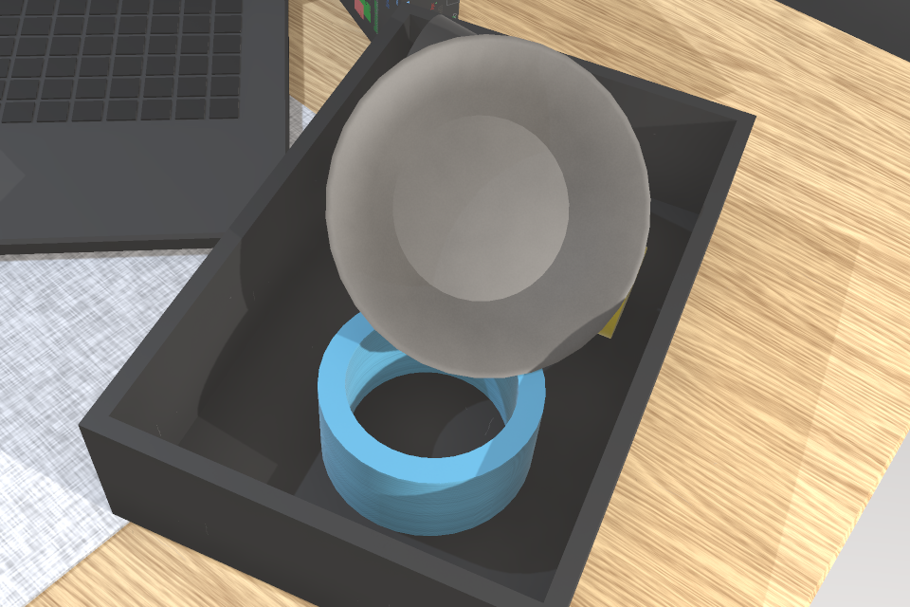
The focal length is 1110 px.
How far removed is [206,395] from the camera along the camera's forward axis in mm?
522

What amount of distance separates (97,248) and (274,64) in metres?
0.163

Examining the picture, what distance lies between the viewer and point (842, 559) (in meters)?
1.379

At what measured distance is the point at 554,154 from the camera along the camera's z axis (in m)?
0.504

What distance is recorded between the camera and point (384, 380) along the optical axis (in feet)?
1.768

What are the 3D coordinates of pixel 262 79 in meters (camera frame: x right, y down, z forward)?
(-0.114, -0.132, 0.655)

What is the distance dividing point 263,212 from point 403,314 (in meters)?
0.086

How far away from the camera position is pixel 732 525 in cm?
50.9

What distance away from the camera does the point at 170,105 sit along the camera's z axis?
0.635 metres

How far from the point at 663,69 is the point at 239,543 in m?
0.415

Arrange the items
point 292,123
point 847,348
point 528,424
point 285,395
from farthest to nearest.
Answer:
point 292,123
point 847,348
point 285,395
point 528,424

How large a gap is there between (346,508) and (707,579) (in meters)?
0.164

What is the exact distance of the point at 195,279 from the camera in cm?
48.0

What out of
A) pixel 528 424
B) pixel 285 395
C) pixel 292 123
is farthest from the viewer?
pixel 292 123

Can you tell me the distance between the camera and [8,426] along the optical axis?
0.515 meters

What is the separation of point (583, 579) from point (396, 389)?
0.415 feet

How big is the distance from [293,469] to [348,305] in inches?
3.83

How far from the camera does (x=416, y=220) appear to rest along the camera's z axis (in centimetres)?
48.7

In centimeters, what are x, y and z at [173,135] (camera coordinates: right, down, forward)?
(-15.8, -9.4, 62.2)

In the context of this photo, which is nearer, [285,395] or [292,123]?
[285,395]

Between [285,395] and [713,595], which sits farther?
[285,395]

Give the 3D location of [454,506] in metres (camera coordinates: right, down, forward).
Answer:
(0.000, 0.087, 0.472)
